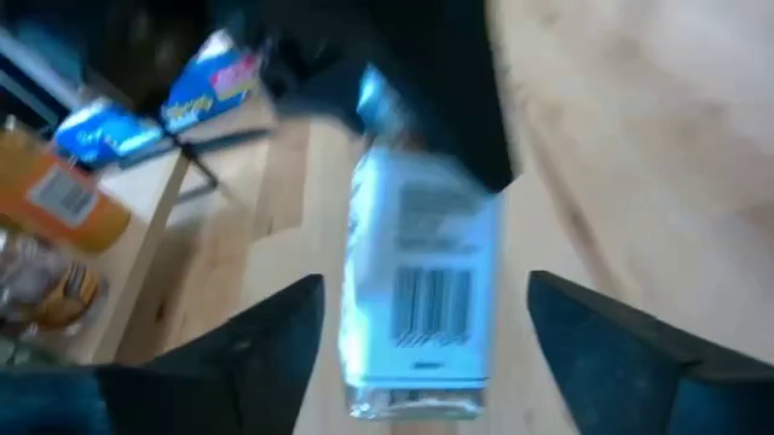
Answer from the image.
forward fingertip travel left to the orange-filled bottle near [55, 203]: 5.5 inches
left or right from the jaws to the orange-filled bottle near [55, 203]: left
